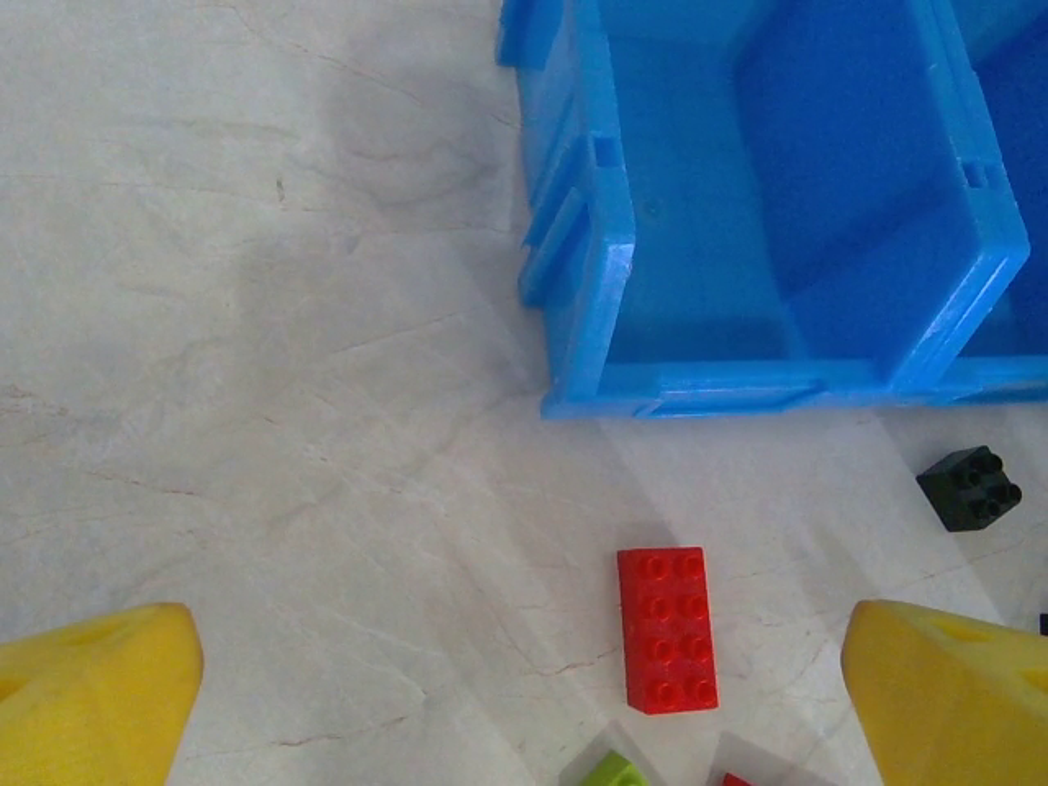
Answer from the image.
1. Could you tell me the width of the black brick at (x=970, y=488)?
about 3.6 cm
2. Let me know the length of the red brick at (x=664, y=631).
about 6.4 cm
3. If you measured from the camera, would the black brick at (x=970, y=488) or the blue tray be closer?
the blue tray
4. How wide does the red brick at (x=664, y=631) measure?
about 3.6 cm
